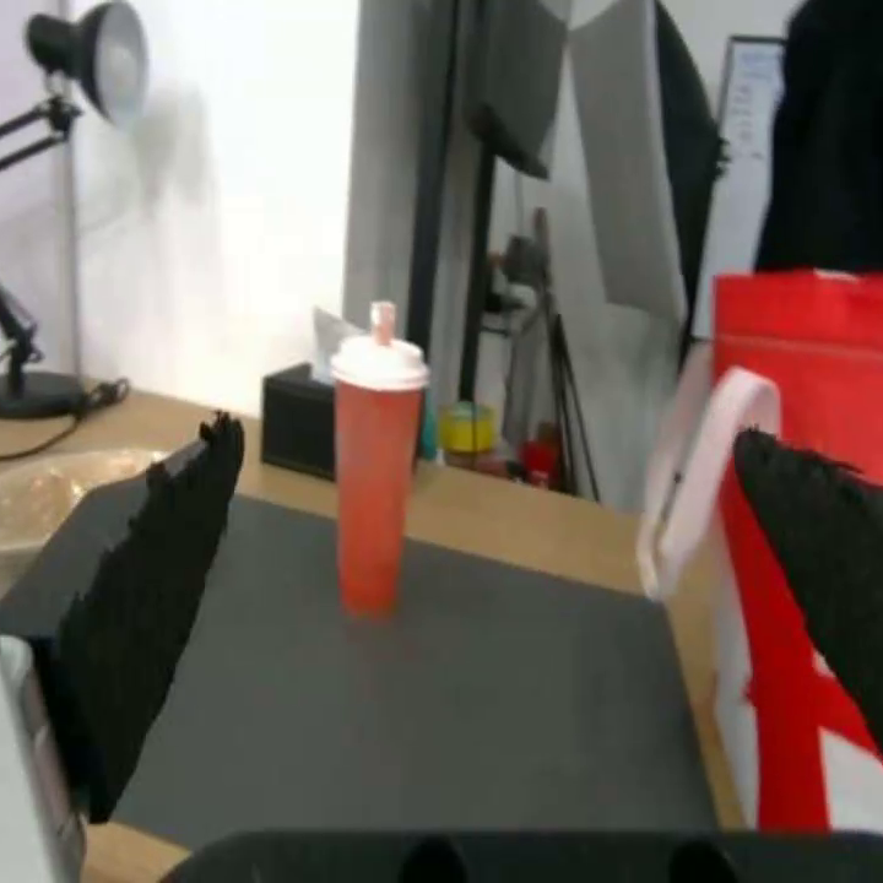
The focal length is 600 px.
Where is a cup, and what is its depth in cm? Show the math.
Pixel: (380, 372)
Endpoints: (337, 459), (414, 457)
Size in pixels = √((414 − 337)² + (459 − 457)²) = 77 px
True size ≈ 6.9 cm
Distance from the camera = focal length × true size ÷ size in pixels = 600 × 6.9 ÷ 77 = 53.8 cm
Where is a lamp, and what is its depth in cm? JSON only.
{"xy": [98, 50], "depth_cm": 78.3}
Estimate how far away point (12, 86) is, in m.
1.015
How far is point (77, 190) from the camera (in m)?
1.052
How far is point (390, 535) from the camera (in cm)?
55.2
